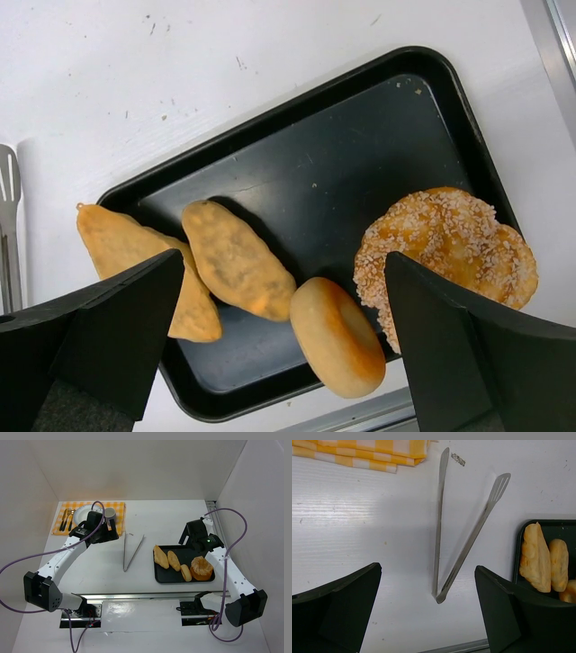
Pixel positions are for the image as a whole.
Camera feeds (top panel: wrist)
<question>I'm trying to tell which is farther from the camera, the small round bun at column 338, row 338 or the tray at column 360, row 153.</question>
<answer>I'd go with the tray.</answer>
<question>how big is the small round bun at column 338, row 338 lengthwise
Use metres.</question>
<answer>0.096 metres, roughly.</answer>
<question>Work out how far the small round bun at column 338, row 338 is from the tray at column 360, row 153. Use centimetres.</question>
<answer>Roughly 15.6 centimetres.</answer>
